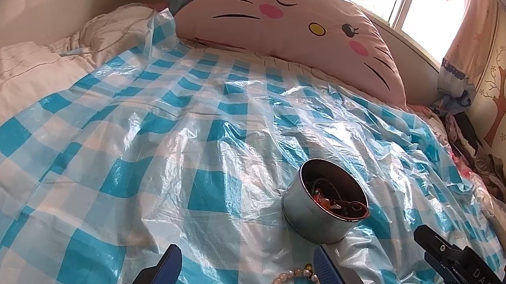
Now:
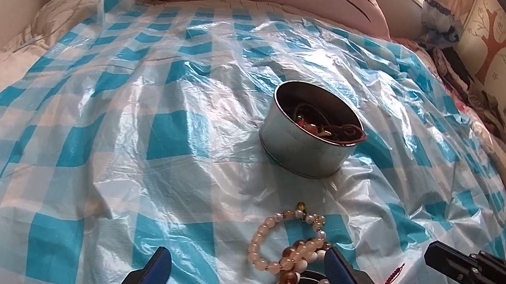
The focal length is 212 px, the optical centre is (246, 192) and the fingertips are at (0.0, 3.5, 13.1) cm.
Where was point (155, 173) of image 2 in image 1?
[194, 223]
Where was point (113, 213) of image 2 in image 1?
[159, 249]
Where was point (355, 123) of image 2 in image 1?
[361, 201]
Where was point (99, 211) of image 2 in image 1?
[145, 244]
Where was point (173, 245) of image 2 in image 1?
[204, 283]
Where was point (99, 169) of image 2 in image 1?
[146, 208]
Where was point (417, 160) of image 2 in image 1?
[413, 231]
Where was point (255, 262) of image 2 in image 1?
out of view
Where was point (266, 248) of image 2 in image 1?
out of view
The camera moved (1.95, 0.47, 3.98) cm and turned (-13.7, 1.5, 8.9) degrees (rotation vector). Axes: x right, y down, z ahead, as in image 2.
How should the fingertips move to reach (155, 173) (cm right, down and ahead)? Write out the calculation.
In image 1: (194, 223)
Lens distortion: too large to triangulate
Depth by eye ~ 15.8 cm
Right of the camera ~ -7.2 cm
Down from the camera ~ -1.5 cm
From the fingertips = (right, down, depth) - fingertips = (-7.2, -1.5, 15.8) - (0.0, 3.5, 13.1) = (-7.2, -5.0, 2.7) cm
Between the fingers? no
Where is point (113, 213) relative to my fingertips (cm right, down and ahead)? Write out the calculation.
In image 1: (159, 249)
Lens distortion: too large to triangulate
Depth by eye ~ 11.8 cm
Right of the camera ~ -8.6 cm
Down from the camera ~ 1.3 cm
From the fingertips = (right, down, depth) - fingertips = (-8.6, 1.3, 11.8) - (0.0, 3.5, 13.1) = (-8.6, -2.2, -1.3) cm
Between the fingers? no
